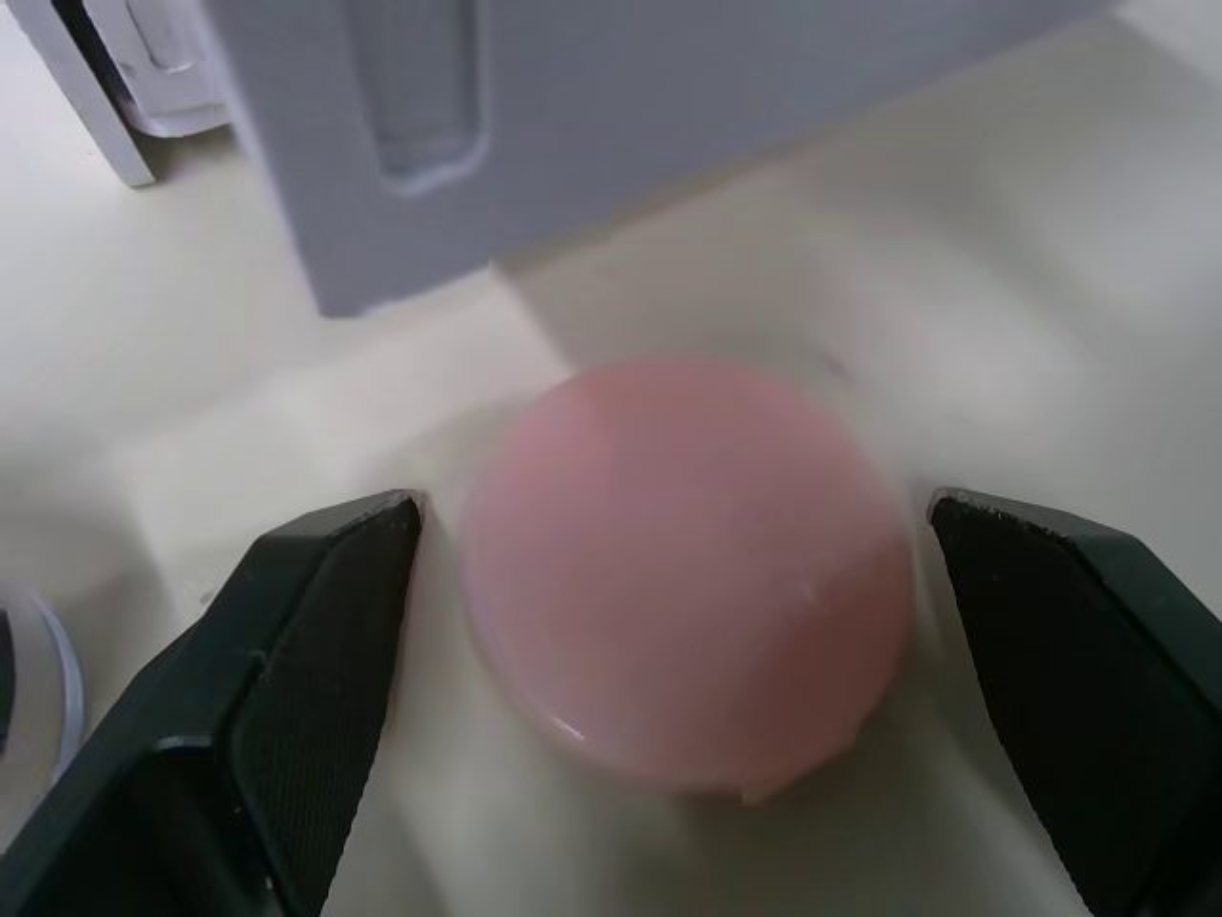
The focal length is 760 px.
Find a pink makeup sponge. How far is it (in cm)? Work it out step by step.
Pixel: (686, 566)
Edge pixels: (498, 453), (882, 693)
Size in the image = √((882 - 498)² + (693 - 453)²) = 453 px
Real size ≈ 5.3 cm
Distance from the camera = focal length × real size / size in the image = 760 × 5.3 / 453 = 8.9 cm
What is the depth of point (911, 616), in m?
0.09
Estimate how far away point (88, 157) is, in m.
0.13
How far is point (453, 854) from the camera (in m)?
0.08
